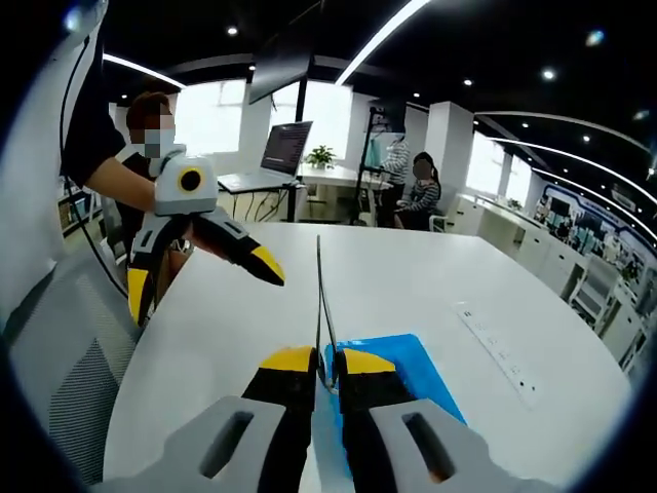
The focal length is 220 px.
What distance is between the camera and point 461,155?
3.363 m

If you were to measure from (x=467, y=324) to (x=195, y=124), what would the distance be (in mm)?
5011

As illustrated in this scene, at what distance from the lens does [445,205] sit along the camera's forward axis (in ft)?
6.928

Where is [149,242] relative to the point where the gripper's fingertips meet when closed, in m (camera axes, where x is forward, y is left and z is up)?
(0.026, 0.173, 0.069)

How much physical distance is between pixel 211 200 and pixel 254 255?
0.083 metres

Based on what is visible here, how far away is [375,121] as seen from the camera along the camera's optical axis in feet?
5.495

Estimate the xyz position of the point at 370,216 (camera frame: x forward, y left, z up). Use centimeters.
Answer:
(233.9, -44.8, 38.1)

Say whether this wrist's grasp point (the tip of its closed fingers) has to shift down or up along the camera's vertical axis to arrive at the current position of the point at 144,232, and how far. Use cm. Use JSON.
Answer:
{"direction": "up", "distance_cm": 8.0}

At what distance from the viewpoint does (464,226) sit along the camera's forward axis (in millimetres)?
2789

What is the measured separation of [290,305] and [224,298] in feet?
0.386

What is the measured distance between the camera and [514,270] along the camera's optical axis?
0.605 metres

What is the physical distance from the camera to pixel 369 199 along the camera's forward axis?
7.417ft

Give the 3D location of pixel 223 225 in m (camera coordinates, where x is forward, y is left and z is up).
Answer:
(0.224, 0.120, 0.029)

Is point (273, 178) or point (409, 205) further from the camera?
point (409, 205)

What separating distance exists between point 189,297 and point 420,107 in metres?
5.159

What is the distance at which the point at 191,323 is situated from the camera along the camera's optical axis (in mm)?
273

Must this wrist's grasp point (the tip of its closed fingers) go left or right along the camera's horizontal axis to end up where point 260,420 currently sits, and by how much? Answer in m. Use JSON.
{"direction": "left", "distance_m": 0.024}

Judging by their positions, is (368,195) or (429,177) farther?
(368,195)

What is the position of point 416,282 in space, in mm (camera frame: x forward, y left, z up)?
(466, -199, -74)

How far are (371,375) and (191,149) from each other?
4920 mm

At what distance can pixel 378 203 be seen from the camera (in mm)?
2301

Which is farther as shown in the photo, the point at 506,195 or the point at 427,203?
the point at 506,195

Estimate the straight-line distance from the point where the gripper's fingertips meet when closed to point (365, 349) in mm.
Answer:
136

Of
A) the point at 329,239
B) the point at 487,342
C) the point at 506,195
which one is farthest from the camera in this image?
the point at 506,195

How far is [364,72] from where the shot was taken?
9.568 ft

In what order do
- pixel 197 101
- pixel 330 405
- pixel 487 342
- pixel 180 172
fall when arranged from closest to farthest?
pixel 180 172 → pixel 330 405 → pixel 487 342 → pixel 197 101

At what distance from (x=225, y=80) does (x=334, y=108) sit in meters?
2.376
